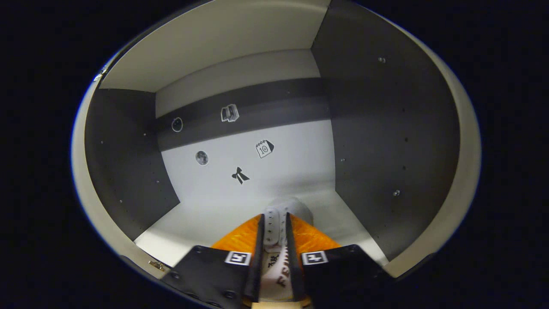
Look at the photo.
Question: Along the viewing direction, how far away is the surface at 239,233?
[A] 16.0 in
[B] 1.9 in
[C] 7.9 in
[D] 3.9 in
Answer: D

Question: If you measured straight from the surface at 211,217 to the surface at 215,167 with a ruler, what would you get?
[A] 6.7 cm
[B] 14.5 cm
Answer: B

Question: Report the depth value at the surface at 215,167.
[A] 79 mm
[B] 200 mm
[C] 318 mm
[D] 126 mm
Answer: C

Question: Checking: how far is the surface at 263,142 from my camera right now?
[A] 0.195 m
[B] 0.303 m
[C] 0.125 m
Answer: B

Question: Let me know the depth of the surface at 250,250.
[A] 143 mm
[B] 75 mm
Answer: B

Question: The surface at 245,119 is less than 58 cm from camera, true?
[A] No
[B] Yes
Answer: B

